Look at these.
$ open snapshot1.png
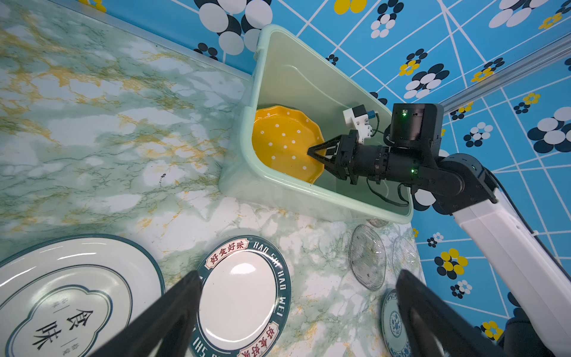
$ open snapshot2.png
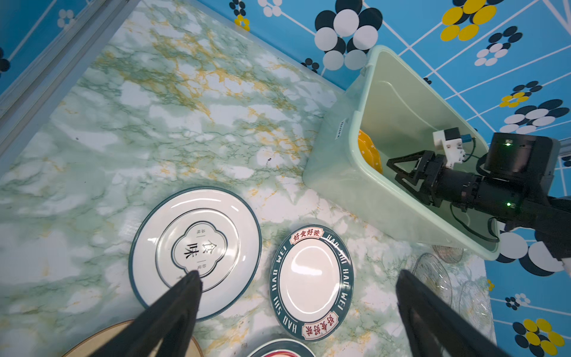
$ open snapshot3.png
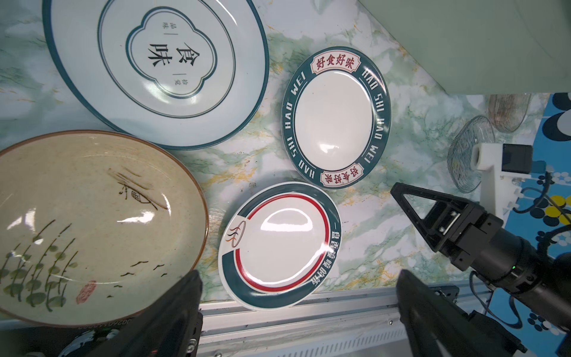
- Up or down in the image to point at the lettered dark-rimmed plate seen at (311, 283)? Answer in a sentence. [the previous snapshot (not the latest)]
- Camera frame says down.
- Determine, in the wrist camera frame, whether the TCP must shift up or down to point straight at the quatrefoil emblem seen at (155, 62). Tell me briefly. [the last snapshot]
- Up, as the camera sees it.
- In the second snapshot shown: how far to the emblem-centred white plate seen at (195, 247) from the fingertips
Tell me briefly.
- Around 28.3 centimetres, I'd say.
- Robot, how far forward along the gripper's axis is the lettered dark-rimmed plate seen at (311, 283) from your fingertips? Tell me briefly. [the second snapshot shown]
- Estimated 19.0 centimetres.
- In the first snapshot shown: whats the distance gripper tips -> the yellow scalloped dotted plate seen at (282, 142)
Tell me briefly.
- 34.6 centimetres.
